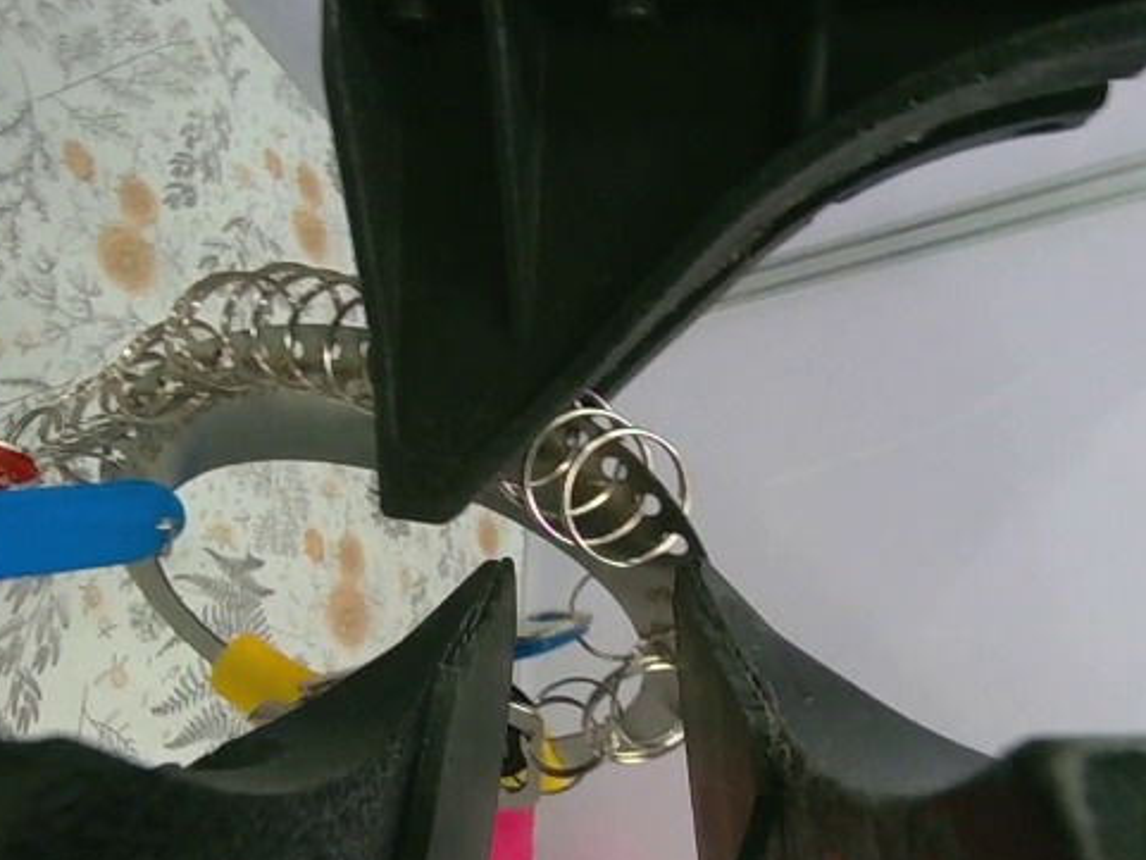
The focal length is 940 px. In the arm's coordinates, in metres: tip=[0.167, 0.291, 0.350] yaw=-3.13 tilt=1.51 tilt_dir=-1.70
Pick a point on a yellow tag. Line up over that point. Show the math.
Yellow tag: at (251, 672)
Going straight down, the gripper lands: left of the picture
Offset right in the picture ≈ 0.016 m
Offset up in the picture ≈ 0.001 m
Picture right, in the arm's axes = (cos(yaw), sin(yaw)) = (cos(-3.13), sin(-3.13)) = (-1.000, -0.012)
Picture up, in the arm's axes = (-sin(yaw), cos(yaw)) = (0.012, -1.000)
Move = offset right × picture right + offset up × picture up = 0.016 × (-1.000, -0.012) + 0.001 × (0.012, -1.000) = (-0.016, -0.001) m
Goal = tip + move = (0.167, 0.291) + (-0.016, -0.001) = (0.151, 0.290) m
Length of the move = √((-0.016)² + (-0.001)²) = 0.016 m
Already lined up (within 0.02 m)? 0.016 < 0.02, so yes
